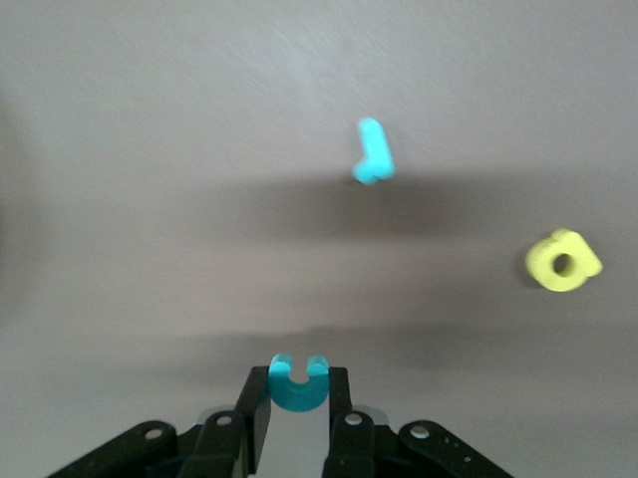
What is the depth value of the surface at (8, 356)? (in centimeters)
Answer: Close to 21.9 cm.
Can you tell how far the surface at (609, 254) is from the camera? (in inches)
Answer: 6.9 in from the camera.
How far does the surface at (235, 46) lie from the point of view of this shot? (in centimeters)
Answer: Estimated at 16.4 cm.
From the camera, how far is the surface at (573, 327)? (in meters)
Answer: The depth is 0.186 m.
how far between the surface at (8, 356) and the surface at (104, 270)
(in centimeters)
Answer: Best guess: 8.5 cm.
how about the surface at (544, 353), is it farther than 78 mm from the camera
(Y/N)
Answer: Y
